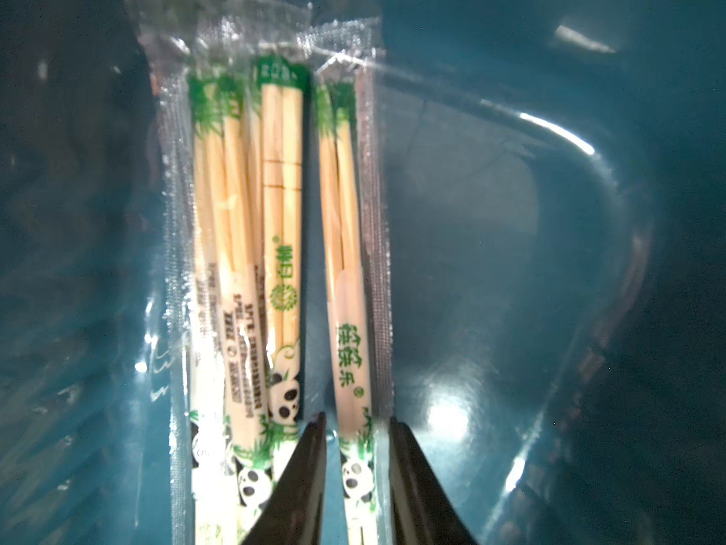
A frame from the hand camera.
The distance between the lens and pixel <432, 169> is 0.084 meters.
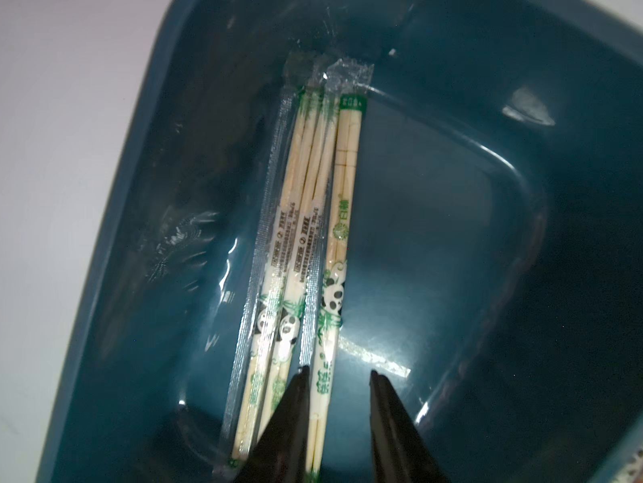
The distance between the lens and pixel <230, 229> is 0.144 meters.
